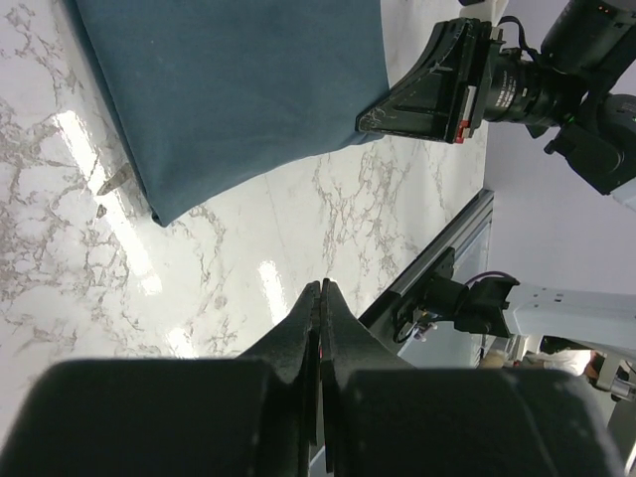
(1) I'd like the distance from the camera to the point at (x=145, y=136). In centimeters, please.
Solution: The camera is 23.0 cm from the point at (x=145, y=136).
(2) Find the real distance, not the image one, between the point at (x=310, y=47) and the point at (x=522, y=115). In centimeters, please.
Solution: Roughly 20.7 cm in a straight line.
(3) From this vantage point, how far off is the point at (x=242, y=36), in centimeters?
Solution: Close to 25.7 cm.
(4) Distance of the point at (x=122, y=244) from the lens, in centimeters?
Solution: Its depth is about 25.4 cm.
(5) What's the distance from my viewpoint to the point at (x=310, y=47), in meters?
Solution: 0.297 m.
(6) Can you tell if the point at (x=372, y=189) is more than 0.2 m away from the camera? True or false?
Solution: true
